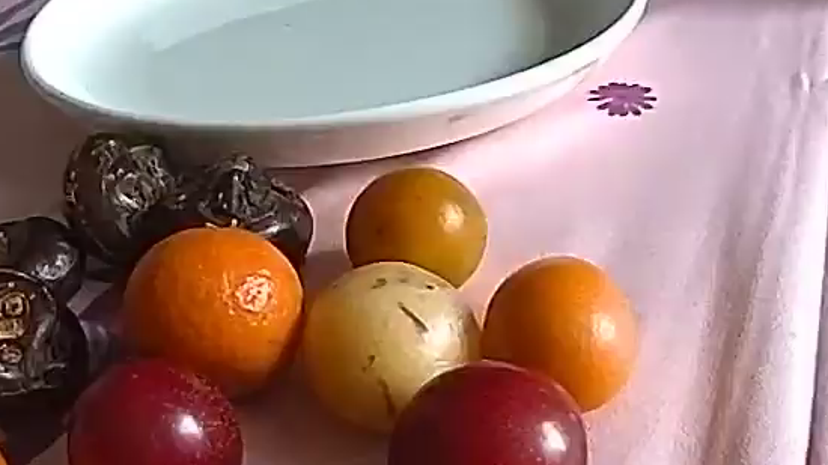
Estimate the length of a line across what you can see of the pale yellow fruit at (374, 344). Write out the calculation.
Physical size ~ 4.0 cm
Opposite edges: (314, 396), (446, 283)
Size in the image = sqrt((446 - 314)**2 + (396 - 283)**2) = 174 px
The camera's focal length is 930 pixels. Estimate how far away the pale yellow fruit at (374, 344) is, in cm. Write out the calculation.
Distance = focal length * physical size / size in the image = 930 * 4.0 / 174 = 21.4 cm
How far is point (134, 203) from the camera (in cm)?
27.2
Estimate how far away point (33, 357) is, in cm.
23.1
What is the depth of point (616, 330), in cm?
20.2
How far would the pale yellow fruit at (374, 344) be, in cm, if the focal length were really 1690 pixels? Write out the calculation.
Distance = focal length * physical size / size in the image = 1690 * 4.0 / 174 = 38.9 cm
